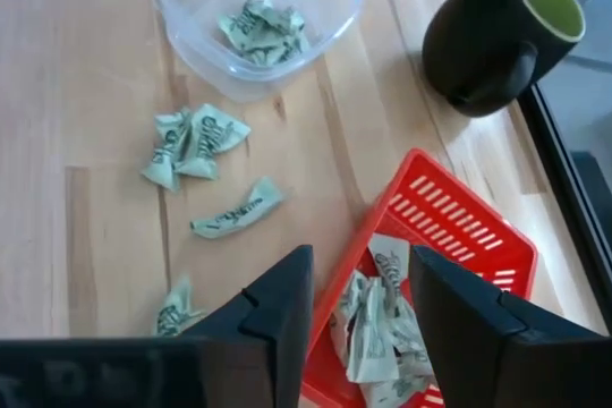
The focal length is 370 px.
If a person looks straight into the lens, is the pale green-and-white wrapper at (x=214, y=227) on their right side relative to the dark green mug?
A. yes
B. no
A. yes
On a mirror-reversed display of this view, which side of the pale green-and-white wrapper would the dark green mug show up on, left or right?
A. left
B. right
A. left
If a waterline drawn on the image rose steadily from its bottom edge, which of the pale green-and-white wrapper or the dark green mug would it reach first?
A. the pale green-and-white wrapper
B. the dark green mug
A. the pale green-and-white wrapper
